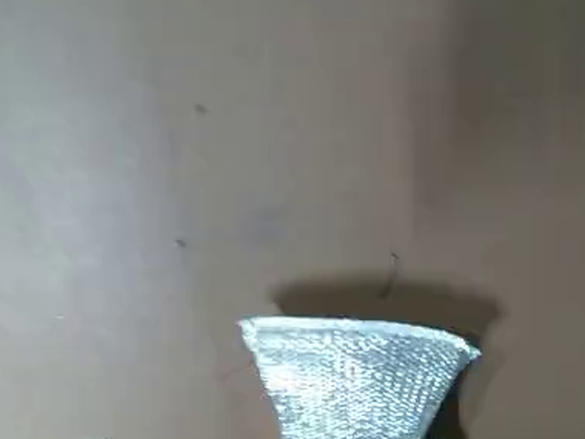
the sponge seen at (354, 427) camera distance:
26.4 centimetres
the spot at (214, 63) range from camera:
22.7 centimetres
camera range to the spot at (487, 13):
20.7 centimetres
